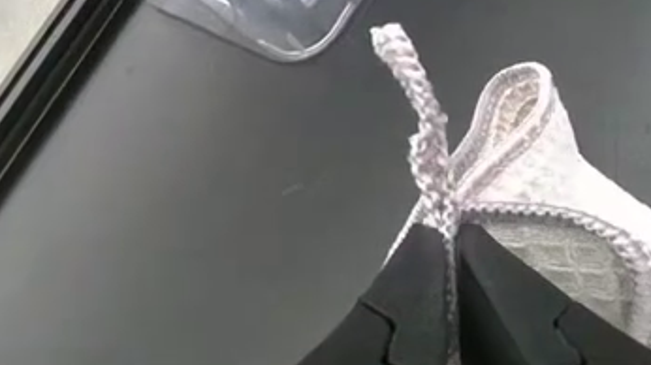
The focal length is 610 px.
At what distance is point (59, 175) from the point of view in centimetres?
35.1

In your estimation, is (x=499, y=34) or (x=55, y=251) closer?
(x=499, y=34)

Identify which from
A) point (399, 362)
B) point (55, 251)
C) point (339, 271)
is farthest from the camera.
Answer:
point (55, 251)

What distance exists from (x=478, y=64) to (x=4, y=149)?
10.79 inches

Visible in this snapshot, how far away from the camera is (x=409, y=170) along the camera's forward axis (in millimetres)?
264

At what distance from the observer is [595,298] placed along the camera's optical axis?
130mm

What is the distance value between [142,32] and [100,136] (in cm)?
6.5

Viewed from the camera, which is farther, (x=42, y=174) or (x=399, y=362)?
(x=42, y=174)

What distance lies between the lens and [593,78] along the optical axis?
0.241 metres

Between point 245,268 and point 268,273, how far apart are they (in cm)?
1.2

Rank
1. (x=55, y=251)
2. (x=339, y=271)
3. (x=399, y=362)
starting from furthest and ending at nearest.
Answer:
1. (x=55, y=251)
2. (x=339, y=271)
3. (x=399, y=362)

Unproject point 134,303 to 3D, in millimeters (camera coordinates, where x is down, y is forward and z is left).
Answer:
(57, 303, 89)

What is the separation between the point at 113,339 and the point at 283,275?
0.091 metres

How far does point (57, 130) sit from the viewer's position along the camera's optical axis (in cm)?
36.4

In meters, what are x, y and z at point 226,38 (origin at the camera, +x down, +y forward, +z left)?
(-0.078, 0.333, 0.052)

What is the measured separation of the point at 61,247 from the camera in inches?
13.14

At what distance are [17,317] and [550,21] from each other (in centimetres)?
29.9

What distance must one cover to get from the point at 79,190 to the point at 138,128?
0.148 feet

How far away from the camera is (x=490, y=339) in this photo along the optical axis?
0.076m

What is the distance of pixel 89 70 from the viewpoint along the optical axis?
0.369 m

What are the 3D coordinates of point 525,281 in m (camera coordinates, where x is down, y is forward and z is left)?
(0.013, 0.079, -0.027)

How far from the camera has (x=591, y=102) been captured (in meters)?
0.239

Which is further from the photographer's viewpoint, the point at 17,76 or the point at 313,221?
the point at 17,76
